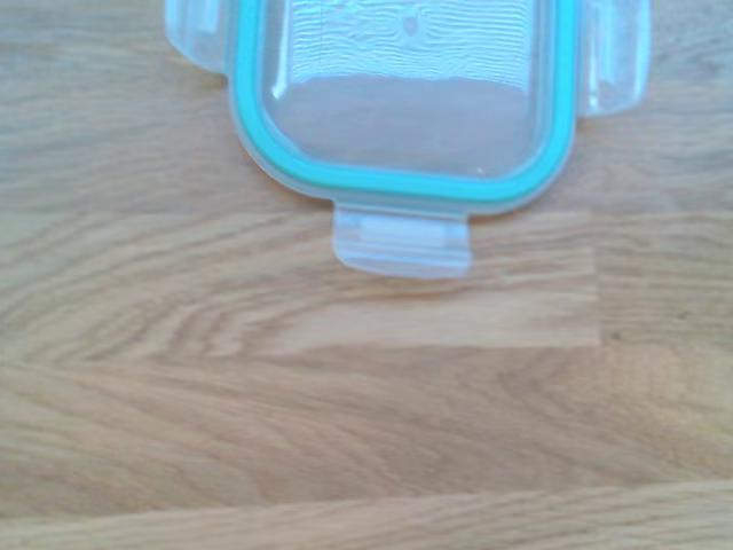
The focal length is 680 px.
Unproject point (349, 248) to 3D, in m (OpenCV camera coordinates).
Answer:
(-0.010, -0.011, 0.249)

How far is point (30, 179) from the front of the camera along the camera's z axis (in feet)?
0.795

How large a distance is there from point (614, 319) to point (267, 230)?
0.137 metres

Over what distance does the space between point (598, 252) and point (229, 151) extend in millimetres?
145

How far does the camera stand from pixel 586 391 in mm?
263

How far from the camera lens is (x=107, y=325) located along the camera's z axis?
24.2 centimetres

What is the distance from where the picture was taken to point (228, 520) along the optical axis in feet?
0.793

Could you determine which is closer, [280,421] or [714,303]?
[280,421]

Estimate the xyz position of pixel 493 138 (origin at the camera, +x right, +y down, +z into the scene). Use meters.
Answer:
(0.045, -0.054, 0.264)

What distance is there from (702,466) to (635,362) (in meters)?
0.048

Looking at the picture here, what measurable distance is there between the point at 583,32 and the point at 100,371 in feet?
0.727

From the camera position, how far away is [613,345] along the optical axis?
0.871 ft

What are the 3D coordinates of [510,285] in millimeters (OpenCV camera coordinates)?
(51, 3, 262)

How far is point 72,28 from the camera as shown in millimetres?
249

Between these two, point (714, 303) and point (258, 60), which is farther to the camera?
point (714, 303)

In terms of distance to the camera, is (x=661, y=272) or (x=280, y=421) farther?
(x=661, y=272)

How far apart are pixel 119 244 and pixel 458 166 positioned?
5.00 inches

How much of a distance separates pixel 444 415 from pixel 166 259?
0.116 meters

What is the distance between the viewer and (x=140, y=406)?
9.50 inches

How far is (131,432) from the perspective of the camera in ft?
0.788

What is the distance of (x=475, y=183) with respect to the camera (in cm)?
25.7
